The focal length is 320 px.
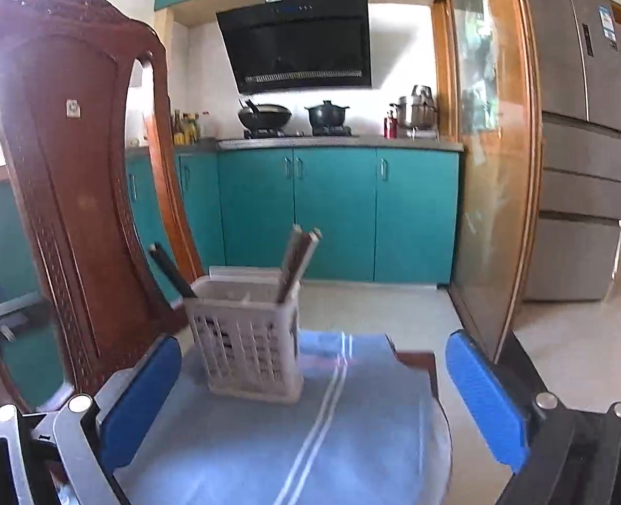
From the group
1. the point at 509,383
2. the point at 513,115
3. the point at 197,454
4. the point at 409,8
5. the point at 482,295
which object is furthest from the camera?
the point at 409,8

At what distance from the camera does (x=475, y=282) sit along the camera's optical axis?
121.3 cm

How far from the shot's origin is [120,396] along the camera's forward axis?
72 mm

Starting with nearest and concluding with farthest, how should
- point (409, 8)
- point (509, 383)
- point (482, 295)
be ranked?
point (509, 383), point (482, 295), point (409, 8)

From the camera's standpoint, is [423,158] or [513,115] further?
[423,158]

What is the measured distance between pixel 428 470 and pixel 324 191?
55.94 inches

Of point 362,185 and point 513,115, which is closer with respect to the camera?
point 513,115

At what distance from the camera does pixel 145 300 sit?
40.6 cm

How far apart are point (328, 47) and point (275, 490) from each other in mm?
1986

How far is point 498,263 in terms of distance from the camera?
0.98 m

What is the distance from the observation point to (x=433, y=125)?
175.4cm

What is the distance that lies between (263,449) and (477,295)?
3.741 ft

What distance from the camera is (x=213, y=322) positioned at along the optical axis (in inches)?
14.71

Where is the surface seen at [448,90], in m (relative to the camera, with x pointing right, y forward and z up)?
(0.843, 1.649, 0.987)

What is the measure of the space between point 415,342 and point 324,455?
101.6 cm

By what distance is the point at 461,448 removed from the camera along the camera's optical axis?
70.1 cm

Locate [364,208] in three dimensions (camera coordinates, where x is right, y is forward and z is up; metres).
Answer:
(0.270, 1.569, 0.221)

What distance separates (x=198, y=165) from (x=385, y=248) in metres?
1.02

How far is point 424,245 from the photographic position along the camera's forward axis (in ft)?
5.14

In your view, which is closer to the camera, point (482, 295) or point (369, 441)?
point (369, 441)

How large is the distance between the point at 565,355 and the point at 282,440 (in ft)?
4.20

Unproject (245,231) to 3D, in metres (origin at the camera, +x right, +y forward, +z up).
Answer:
(-0.356, 1.723, 0.111)

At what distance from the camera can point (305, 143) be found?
1516mm
